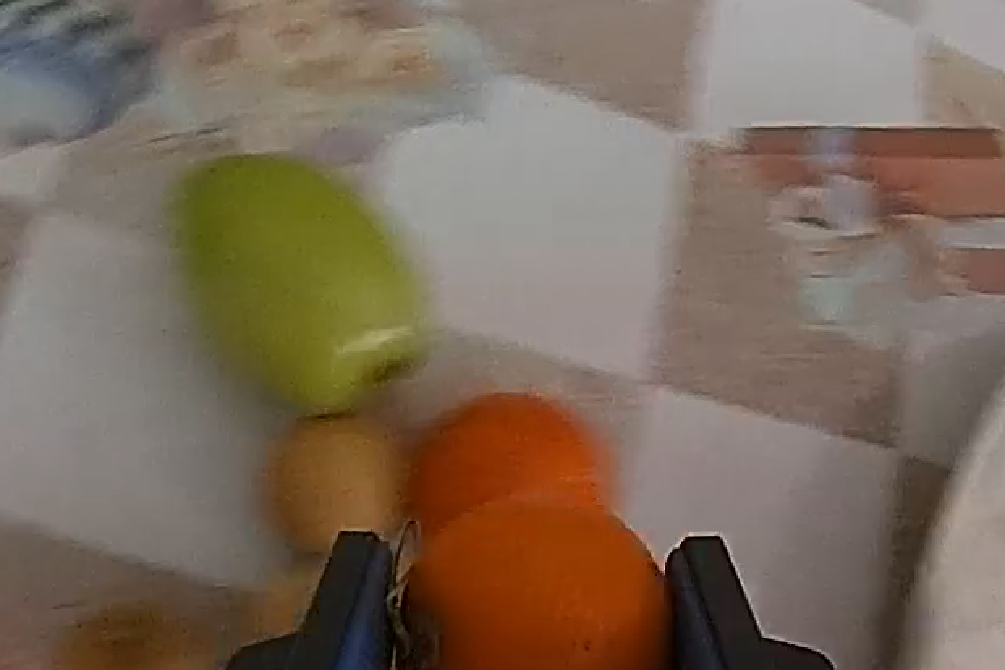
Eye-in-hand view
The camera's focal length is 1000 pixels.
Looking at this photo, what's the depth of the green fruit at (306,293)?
16.4 cm

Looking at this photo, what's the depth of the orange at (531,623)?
9.9 cm

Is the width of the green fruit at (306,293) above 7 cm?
no

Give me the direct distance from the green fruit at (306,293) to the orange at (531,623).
8.1 cm

